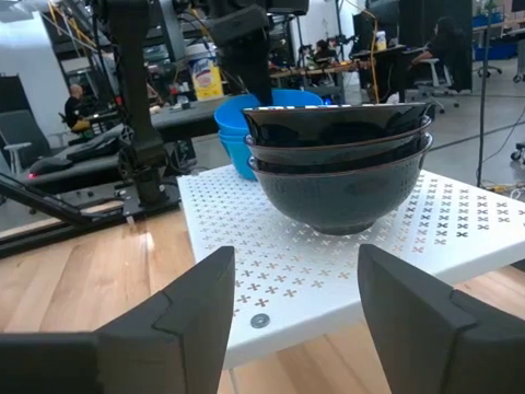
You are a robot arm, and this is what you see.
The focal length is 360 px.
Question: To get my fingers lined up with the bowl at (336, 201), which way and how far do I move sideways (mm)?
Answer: right 29 millimetres

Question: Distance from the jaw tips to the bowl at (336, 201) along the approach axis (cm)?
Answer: 9.0 centimetres

